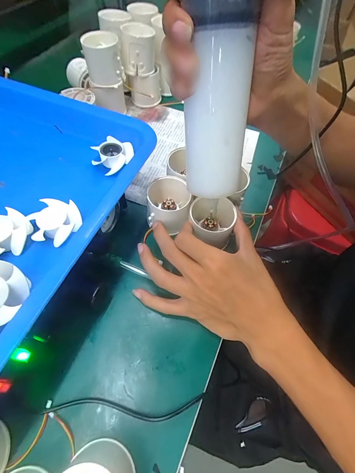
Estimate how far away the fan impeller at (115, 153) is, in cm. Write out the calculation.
Edges: (93, 165), (130, 143)
Physical span ≈ 4.7 cm
Span in the image = √((130 - 93)² + (165 - 143)²) = 43 px
Focal length ≈ 230 px
Distance from the camera = focal length × physical span / span in the image = 230 × 4.7 / 43 = 25.1 cm
